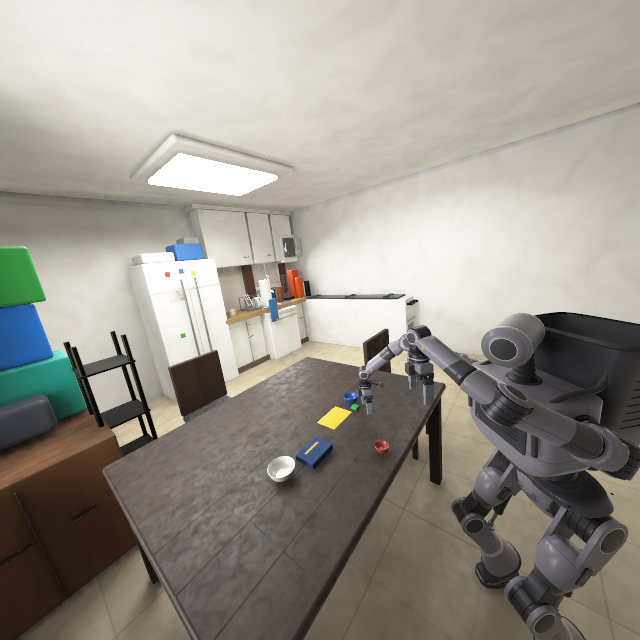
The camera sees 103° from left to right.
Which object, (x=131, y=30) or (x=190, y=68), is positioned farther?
(x=190, y=68)

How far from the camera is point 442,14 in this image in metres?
1.205

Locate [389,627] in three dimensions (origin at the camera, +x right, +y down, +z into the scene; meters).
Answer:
(0.314, 1.390, 1.145)

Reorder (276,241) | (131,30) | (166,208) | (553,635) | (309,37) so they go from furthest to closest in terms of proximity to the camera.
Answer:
(276,241) → (166,208) → (309,37) → (131,30) → (553,635)

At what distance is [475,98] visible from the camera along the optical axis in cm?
195.1

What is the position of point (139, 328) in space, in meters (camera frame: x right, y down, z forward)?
(-2.509, 0.118, 3.521)

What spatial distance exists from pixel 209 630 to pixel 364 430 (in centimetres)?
87.0

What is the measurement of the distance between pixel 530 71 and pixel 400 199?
218.7cm

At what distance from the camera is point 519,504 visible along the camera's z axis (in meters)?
1.599

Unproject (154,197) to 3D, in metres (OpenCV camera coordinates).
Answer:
(-2.172, -1.608, 3.326)

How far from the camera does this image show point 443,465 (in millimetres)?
1951

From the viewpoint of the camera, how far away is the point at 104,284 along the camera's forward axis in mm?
3207

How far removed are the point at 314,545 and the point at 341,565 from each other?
0.325 ft

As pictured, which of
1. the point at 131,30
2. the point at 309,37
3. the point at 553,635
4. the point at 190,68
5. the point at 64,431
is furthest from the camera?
the point at 64,431

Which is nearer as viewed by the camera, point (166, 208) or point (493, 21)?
point (493, 21)

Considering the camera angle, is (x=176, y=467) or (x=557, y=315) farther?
(x=176, y=467)

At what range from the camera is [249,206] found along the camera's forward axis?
4437 mm

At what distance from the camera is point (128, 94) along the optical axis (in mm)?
1463

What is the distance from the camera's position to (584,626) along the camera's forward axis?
3.537ft

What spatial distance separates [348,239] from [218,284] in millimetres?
2394

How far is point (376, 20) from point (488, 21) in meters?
0.595

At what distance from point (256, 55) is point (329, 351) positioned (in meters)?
3.905

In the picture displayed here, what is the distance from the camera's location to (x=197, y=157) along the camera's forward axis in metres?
2.200
